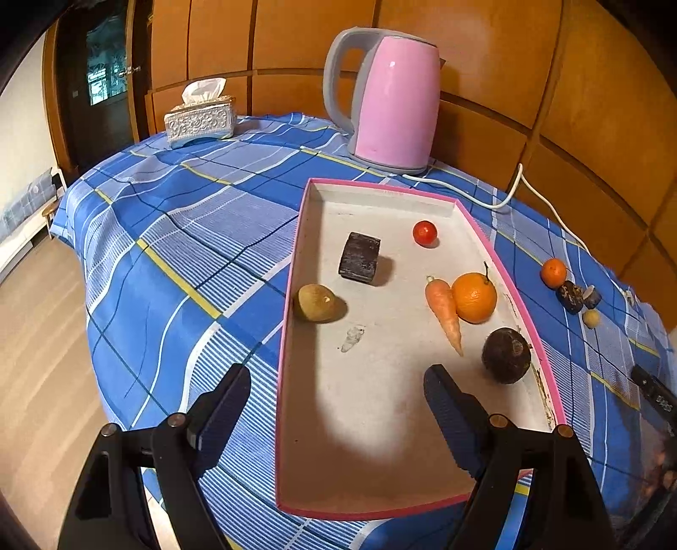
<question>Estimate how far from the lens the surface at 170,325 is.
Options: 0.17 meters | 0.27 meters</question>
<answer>0.17 meters</answer>
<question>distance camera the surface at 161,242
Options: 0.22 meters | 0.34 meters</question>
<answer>0.22 meters</answer>
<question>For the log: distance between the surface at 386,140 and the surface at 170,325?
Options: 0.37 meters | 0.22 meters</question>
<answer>0.37 meters</answer>
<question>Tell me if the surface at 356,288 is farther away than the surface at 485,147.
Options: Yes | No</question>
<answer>No</answer>
